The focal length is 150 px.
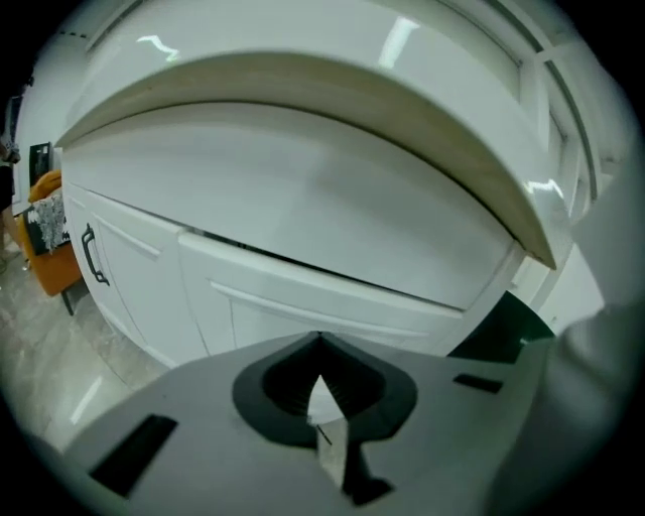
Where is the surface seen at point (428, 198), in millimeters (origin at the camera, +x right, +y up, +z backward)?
(68, 38, -81)

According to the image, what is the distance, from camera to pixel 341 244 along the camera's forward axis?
97 mm

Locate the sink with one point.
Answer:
(301,101)

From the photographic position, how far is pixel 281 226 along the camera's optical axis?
3.65 inches

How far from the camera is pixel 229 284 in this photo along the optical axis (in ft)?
0.420

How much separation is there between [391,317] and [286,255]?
106 mm

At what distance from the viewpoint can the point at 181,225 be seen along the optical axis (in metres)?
0.095

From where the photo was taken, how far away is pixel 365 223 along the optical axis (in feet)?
0.297

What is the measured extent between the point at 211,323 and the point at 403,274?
0.657ft

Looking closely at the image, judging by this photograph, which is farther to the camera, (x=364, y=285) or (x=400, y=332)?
(x=400, y=332)

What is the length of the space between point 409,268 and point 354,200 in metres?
0.065

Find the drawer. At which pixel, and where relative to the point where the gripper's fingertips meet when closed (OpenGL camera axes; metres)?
(333,302), offset (0.001, 0.018, -0.008)

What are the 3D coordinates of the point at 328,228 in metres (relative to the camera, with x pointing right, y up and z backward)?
(0.004, 0.019, -0.093)

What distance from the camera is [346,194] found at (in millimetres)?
83

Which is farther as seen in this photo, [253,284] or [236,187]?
[253,284]

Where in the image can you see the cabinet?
(130,282)

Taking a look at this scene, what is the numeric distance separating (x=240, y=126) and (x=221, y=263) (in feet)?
0.317

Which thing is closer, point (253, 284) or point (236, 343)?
point (253, 284)

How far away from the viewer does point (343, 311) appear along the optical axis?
12.2 centimetres

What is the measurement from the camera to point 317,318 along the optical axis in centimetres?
12.8
